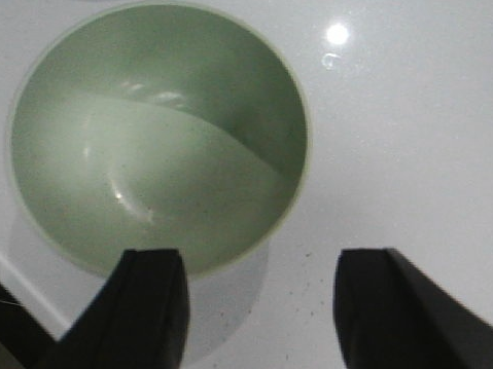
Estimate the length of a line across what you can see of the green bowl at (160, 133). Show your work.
Actual size ≈ 12.7 cm
Opposite edges: (11, 138), (307, 138)
Size in the image = 307 - 11 = 296 px
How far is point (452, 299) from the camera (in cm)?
8.7
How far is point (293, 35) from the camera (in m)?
0.311
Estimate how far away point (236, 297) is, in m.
0.265
